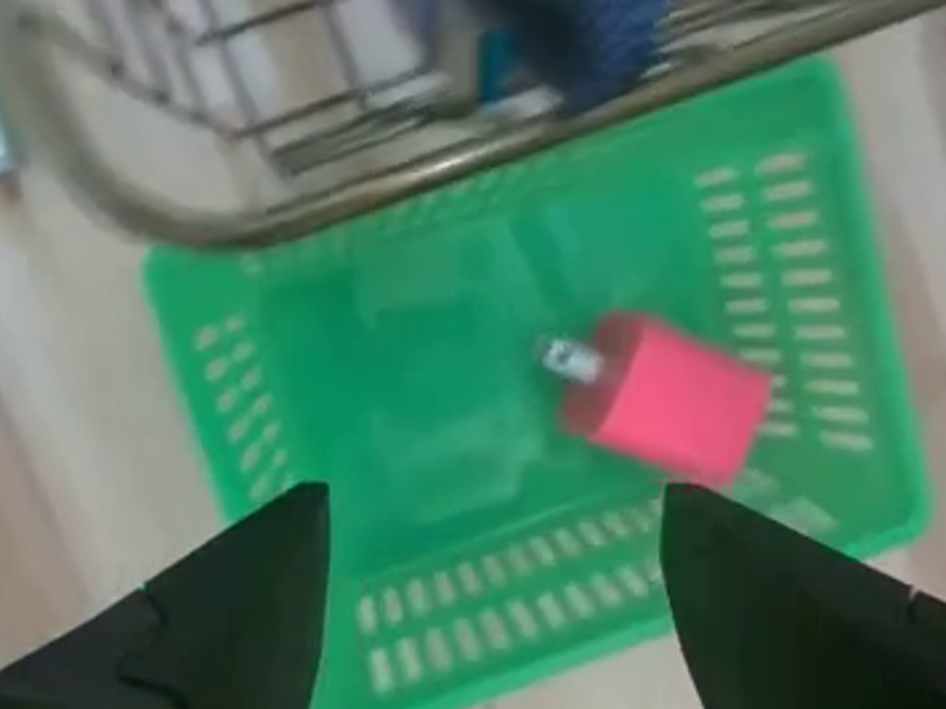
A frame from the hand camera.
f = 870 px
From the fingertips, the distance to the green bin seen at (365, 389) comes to twelve centimetres.
